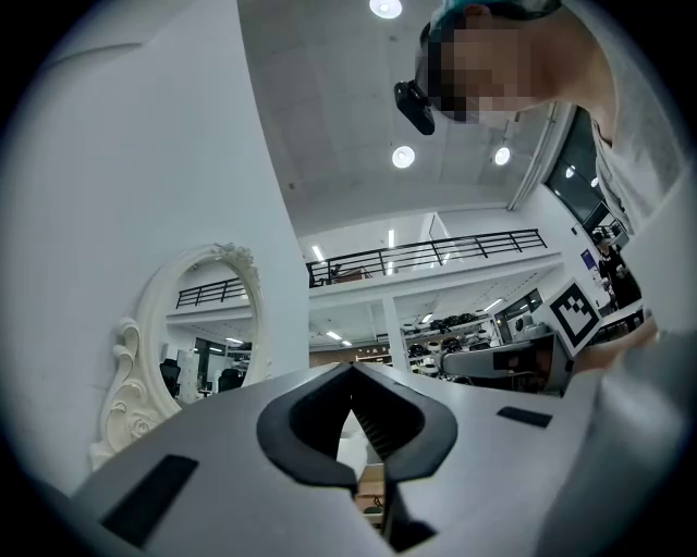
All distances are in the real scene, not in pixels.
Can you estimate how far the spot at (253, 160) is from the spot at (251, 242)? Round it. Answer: Approx. 53 cm.
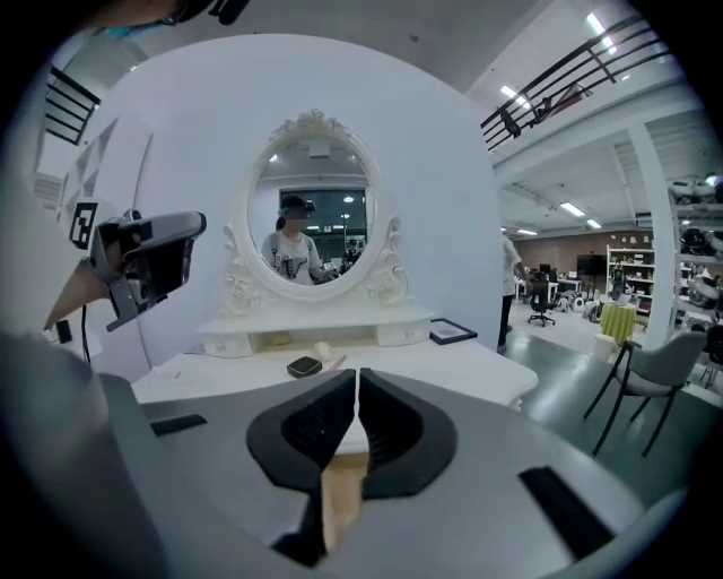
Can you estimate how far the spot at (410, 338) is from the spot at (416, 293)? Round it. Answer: Approx. 19 cm.
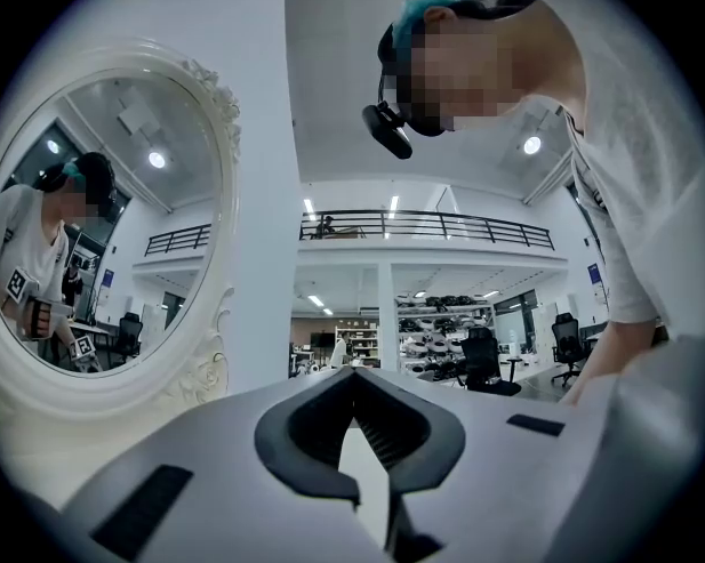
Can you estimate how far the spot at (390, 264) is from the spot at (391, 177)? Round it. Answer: Approx. 260 cm.
